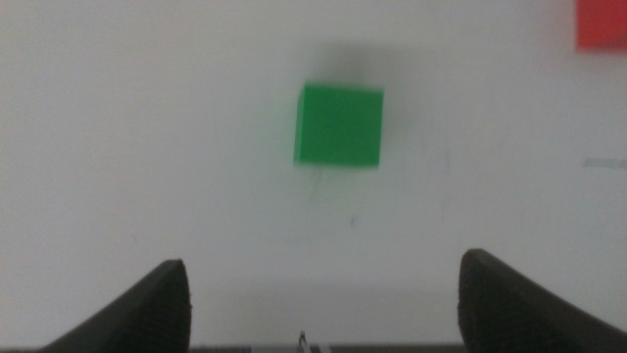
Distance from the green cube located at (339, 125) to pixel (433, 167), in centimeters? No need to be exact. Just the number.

10

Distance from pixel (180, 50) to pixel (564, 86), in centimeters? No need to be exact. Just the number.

29

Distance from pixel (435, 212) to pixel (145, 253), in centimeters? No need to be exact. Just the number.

21

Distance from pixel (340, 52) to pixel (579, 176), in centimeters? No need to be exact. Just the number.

20

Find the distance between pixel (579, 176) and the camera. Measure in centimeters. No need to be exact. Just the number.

34

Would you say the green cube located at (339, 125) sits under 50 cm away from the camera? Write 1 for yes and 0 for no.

1

